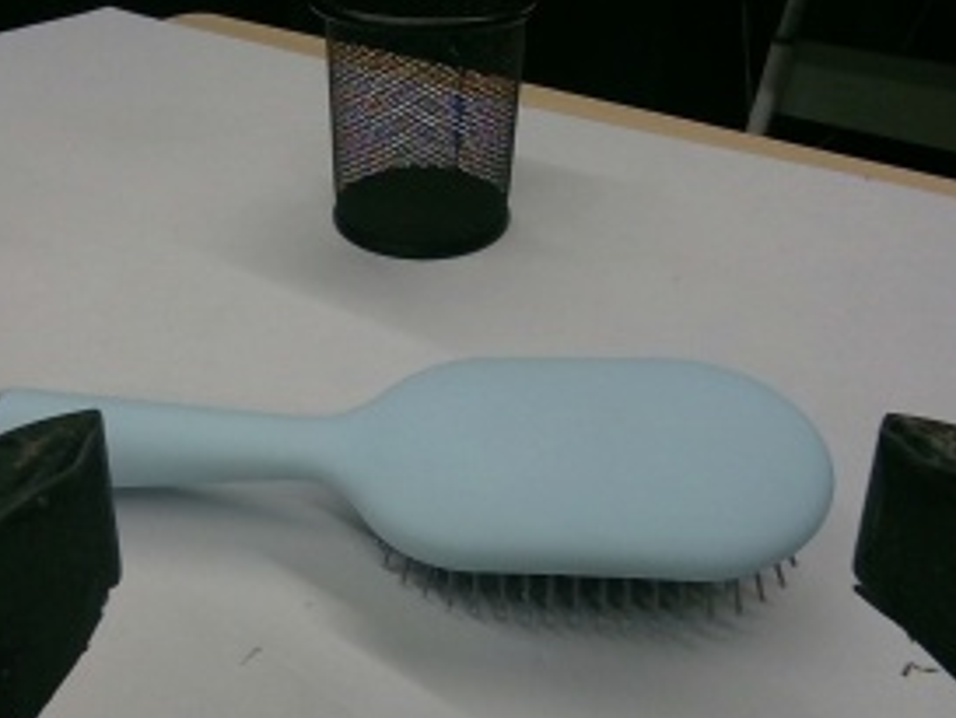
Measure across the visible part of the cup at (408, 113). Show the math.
Actual span: about 7.5 cm
Edge pixels: (330, 113), (516, 113)
Span in pixels = 516 - 330 = 186 px
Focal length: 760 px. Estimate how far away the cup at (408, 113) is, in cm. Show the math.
Depth = focal length * actual span / span in pixels = 760 * 7.5 / 186 = 30.6 cm
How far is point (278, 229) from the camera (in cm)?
34.9
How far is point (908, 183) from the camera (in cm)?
44.3
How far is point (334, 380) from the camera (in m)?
0.266
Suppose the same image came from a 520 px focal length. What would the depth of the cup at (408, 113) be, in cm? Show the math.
Depth = focal length * actual span / span in pixels = 520 * 7.5 / 186 = 21.0 cm
